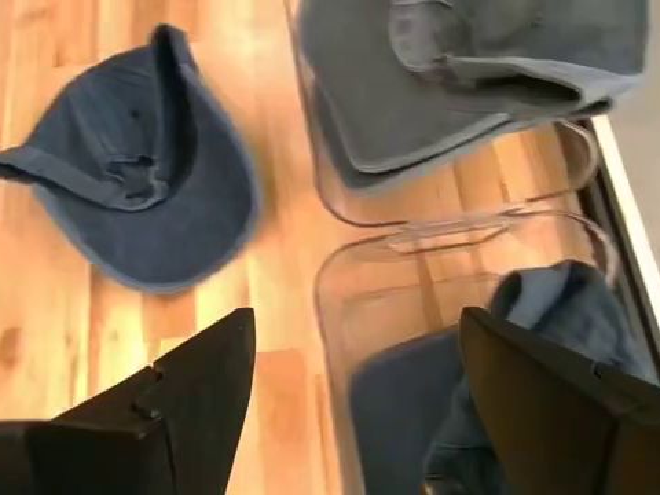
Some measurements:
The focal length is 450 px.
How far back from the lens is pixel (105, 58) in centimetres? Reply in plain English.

The camera is separated from pixel (105, 58) by 43.0 centimetres.

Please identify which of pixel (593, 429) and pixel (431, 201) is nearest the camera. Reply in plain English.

Comparing pixel (593, 429) with pixel (431, 201), the nearer to the camera is pixel (593, 429).

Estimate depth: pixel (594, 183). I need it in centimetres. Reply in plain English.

In camera coordinates, pixel (594, 183) has a depth of 36.6 centimetres.

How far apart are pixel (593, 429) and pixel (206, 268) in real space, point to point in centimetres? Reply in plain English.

Pixel (593, 429) and pixel (206, 268) are 32.3 centimetres apart.

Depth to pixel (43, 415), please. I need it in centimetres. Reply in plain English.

Pixel (43, 415) lies at roughly 33.8 centimetres from the camera.

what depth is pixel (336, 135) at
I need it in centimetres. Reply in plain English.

From the viewpoint of this photo, pixel (336, 135) is 38.0 centimetres away.

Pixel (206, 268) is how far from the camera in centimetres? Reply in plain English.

The range from the camera to pixel (206, 268) is 35.5 centimetres.

